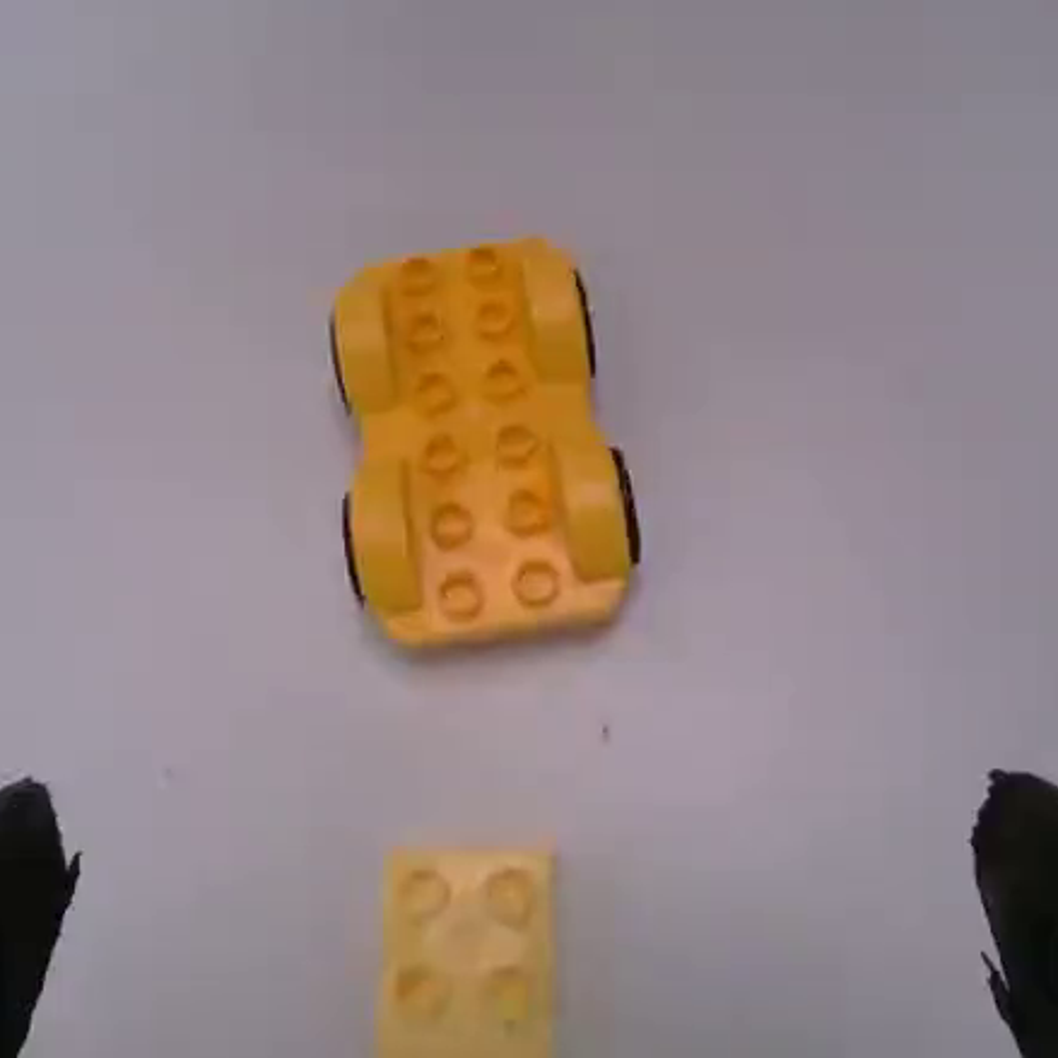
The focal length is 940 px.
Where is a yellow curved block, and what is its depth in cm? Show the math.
Location: (463, 348)
Edges: (361, 460), (593, 425)
Size in pixels = sqrt((593 - 361)**2 + (460 - 425)**2) = 235 px
Actual size ~ 5.1 cm
Depth = focal length * actual size / size in pixels = 940 * 5.1 / 235 = 20.4 cm
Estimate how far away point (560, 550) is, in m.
0.197
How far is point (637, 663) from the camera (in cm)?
20.7
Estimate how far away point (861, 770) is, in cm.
19.6
